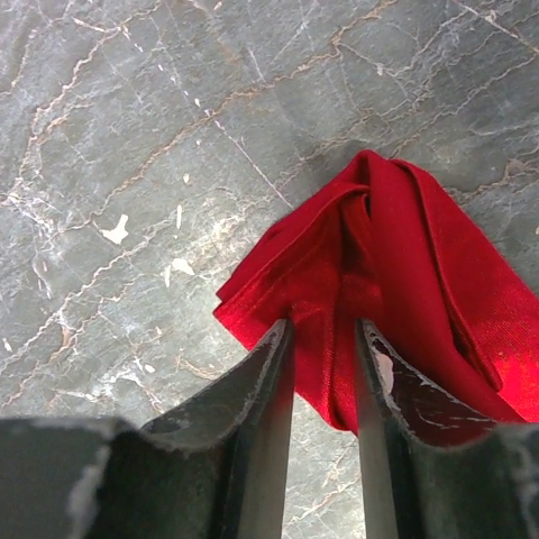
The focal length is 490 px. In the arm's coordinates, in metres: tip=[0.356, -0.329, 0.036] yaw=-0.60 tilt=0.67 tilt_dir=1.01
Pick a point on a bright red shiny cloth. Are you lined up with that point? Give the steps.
Bright red shiny cloth: at (378, 253)
Spot straight below the gripper: (323, 327)
Offset right in the image ≈ 0.017 m
Offset up in the image ≈ 0.025 m
Image right, in the arm's axes = (cos(yaw), sin(yaw)) = (cos(-0.60), sin(-0.60)) = (0.825, -0.565)
Image up, in the arm's axes = (-sin(yaw), cos(yaw)) = (0.565, 0.825)
Move = offset right · image right + offset up · image up = 0.017 · (0.825, -0.565) + 0.025 · (0.565, 0.825) = (0.028, 0.011) m
Goal = tip + move = (0.356, -0.329) + (0.028, 0.011) = (0.384, -0.318) m
Distance to move = √(0.028² + 0.011²) = 0.030 m
Lined up (within 0.02 m)? 0.030 ≥ 0.02, so no
